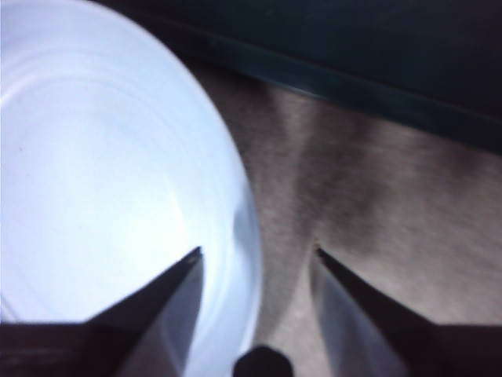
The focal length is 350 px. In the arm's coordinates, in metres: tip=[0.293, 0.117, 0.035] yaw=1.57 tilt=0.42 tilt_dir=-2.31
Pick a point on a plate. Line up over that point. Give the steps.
Plate: at (95, 157)
Going straight down, the gripper lands at: (278, 253)
Offset right in the picture ~ -0.087 m
Offset up in the picture ~ 0.038 m
Picture right, in the arm's axes = (cos(yaw), sin(yaw)) = (cos(1.57), sin(1.57)) = (0.001, 1.000)
Picture up, in the arm's axes = (-sin(yaw), cos(yaw)) = (-1.000, 0.001)
Move = offset right * picture right + offset up * picture up = -0.087 * (0.001, 1.000) + 0.038 * (-1.000, 0.001) = (-0.038, -0.087) m
Target = tip + move = (0.293, 0.117) + (-0.038, -0.087) = (0.255, 0.030) m
Length of the move = sqrt((-0.038)**2 + (-0.087)**2) = 0.095 m
Lined up to begin with (within 0.02 m)? 0.095 >= 0.02, so no
